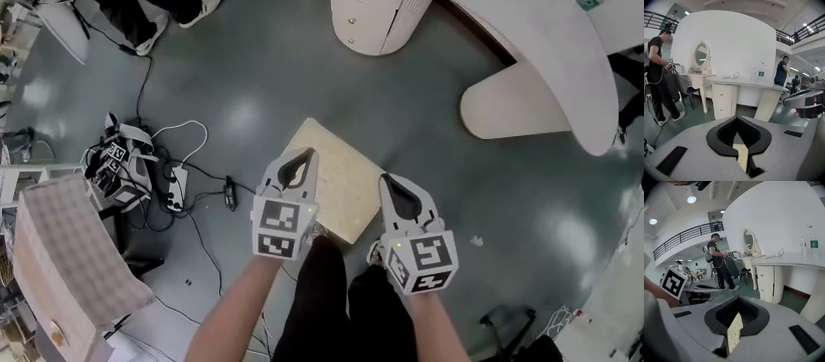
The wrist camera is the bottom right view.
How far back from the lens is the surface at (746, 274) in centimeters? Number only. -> 224
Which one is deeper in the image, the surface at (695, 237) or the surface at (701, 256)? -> surface at (701, 256)
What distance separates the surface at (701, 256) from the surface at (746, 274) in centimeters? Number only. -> 555
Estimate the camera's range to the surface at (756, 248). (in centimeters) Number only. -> 123
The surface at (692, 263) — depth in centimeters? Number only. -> 515
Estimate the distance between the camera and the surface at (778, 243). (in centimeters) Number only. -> 70
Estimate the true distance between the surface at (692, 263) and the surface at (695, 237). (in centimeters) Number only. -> 362
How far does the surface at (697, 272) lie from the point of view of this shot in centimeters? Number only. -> 403
